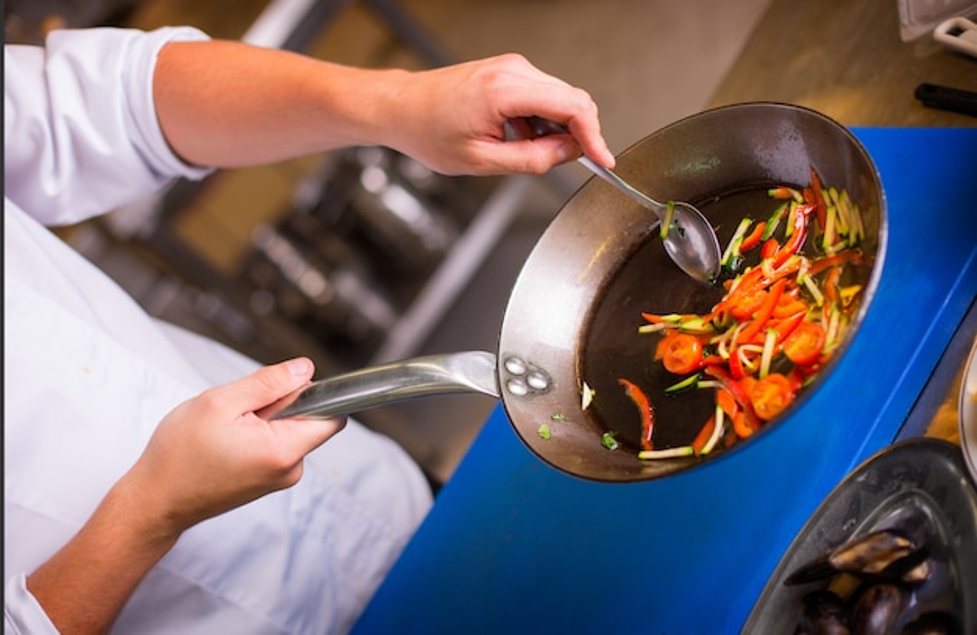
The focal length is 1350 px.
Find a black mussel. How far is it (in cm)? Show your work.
Location: (868, 559)
Edge pixels: (784, 581), (927, 551)
Size in pixels = √((927 - 784)² + (581 - 551)²) = 146 px
Actual size ≈ 8.0 cm
Distance = focal length · actual size / size in pixels = 1350 · 8.0 / 146 = 74.0 cm
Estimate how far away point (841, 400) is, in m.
0.858
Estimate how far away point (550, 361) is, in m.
0.859
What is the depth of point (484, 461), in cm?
101.9
